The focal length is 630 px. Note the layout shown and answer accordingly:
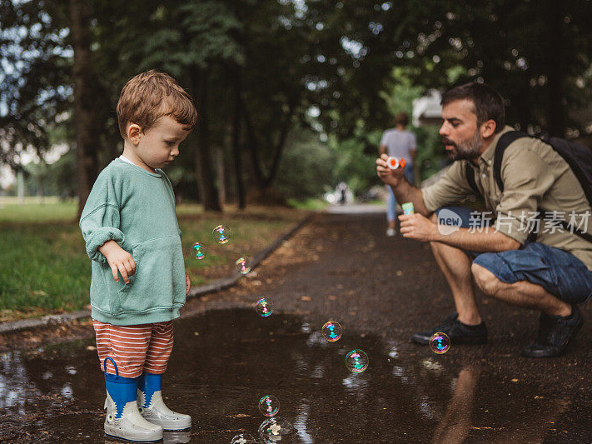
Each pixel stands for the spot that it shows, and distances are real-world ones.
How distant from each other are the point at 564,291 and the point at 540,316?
1.14 feet

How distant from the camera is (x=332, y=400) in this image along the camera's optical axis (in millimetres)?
3499

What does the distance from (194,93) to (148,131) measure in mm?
16120

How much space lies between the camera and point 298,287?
7.43 metres

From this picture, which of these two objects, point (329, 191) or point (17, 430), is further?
point (329, 191)

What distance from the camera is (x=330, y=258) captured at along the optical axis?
1043 centimetres

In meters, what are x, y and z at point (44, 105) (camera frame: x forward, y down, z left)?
(15.44, -2.86, 6.16)

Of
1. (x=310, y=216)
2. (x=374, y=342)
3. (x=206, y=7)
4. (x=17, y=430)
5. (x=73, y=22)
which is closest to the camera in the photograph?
(x=17, y=430)

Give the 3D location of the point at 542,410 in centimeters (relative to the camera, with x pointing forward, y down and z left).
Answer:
(332, 98, -129)

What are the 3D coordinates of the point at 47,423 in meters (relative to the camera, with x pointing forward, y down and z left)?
(3.10, 0.99, 1.22)

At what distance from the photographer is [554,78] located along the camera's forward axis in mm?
12362

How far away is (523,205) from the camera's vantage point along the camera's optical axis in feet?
13.0

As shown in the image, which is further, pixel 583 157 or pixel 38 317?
pixel 38 317

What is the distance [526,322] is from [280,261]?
16.6ft

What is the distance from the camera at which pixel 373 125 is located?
1018 inches

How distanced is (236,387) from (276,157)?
82.3 feet

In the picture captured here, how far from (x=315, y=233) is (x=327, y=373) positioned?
11.9 meters

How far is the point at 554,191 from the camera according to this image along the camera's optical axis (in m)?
4.22

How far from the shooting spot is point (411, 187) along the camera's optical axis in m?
4.67

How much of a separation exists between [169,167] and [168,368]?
29425 millimetres

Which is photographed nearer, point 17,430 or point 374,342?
point 17,430

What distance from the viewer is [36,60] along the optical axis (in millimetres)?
14598

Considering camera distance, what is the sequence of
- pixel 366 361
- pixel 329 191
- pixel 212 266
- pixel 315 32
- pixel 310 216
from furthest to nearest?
pixel 329 191, pixel 310 216, pixel 315 32, pixel 212 266, pixel 366 361
